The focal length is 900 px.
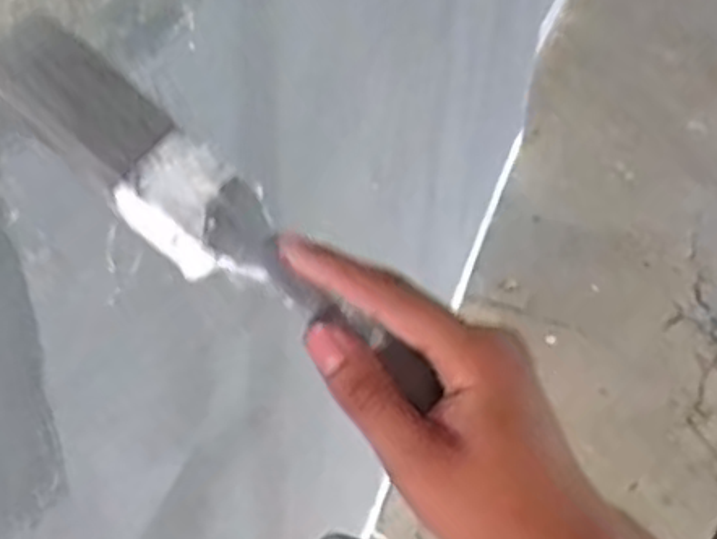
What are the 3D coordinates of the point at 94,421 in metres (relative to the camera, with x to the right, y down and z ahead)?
(-0.166, 0.095, 0.570)

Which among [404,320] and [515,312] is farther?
[515,312]

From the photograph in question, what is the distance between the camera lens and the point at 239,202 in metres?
0.35

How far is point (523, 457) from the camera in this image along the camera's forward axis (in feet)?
1.09

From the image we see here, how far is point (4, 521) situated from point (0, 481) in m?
0.03

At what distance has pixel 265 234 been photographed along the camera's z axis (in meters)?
0.35

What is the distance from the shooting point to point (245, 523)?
3.061 ft

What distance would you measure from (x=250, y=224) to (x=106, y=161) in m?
0.06

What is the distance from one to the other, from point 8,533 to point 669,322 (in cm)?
208.4

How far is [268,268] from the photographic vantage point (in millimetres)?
345

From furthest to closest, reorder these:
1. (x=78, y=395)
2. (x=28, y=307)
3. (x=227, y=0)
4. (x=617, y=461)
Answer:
1. (x=617, y=461)
2. (x=227, y=0)
3. (x=78, y=395)
4. (x=28, y=307)

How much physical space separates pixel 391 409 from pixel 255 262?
0.07 m

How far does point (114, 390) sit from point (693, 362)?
1916 mm

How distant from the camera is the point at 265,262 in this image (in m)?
0.34

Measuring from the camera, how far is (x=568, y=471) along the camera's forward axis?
1.133 feet

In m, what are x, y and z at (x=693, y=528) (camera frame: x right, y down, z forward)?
(0.711, 0.549, 1.929)

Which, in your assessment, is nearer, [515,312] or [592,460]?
[592,460]

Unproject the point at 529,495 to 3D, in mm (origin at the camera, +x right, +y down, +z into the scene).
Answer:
(63, 83, 335)

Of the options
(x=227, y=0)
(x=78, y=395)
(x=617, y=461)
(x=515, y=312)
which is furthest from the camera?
(x=515, y=312)

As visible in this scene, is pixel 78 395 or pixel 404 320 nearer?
pixel 404 320

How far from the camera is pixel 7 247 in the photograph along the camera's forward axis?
43.5 centimetres

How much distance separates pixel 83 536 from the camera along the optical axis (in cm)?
59.7

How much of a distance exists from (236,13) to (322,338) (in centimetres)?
34.8
